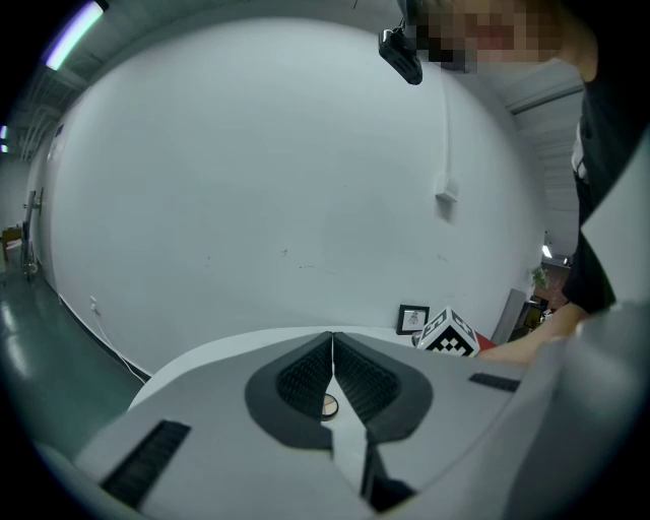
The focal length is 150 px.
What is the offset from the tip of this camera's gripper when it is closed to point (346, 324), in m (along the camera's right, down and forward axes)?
(0.059, 0.179, 0.407)

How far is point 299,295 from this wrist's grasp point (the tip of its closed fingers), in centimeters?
38.3

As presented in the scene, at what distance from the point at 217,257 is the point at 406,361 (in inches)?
20.70

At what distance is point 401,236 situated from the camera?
493 millimetres

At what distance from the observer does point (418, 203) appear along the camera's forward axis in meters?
0.481

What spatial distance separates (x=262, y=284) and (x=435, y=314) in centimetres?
71.3

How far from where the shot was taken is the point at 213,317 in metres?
0.446

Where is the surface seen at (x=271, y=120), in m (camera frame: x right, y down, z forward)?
(-0.176, -0.437, 0.367)

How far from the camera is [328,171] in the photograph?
0.423 m

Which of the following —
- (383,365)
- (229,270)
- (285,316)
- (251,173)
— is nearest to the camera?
(383,365)

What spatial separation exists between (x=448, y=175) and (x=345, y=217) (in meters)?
0.425

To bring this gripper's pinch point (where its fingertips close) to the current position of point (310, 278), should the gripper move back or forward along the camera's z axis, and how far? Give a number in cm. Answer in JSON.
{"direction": "forward", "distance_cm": 36.2}

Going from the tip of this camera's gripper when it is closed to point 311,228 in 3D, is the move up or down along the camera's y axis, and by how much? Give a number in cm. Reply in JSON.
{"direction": "up", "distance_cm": 14.6}

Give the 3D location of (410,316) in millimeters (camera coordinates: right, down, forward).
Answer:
(322, 222, 532)

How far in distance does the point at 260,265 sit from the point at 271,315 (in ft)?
0.558

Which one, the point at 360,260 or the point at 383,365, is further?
the point at 360,260

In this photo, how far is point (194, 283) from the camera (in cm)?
41.9

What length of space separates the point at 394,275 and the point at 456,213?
1.271 feet

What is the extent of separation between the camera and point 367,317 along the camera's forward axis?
0.526m

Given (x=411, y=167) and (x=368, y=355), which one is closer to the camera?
(x=368, y=355)

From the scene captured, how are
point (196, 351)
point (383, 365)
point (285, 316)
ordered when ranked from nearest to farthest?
point (383, 365), point (196, 351), point (285, 316)

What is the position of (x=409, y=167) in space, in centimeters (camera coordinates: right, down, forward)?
(28.7, -32.4, 45.2)

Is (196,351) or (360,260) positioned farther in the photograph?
(360,260)

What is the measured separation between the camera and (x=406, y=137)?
430 mm

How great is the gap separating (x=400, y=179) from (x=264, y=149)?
44.6 centimetres

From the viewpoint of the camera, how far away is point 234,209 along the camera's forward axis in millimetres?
404

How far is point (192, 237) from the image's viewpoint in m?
0.395
